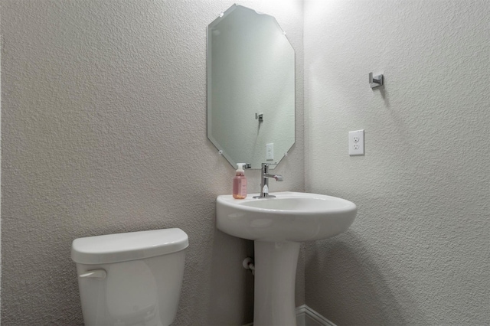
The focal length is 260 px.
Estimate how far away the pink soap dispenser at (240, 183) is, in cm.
117.1
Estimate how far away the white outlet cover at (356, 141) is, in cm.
117.8
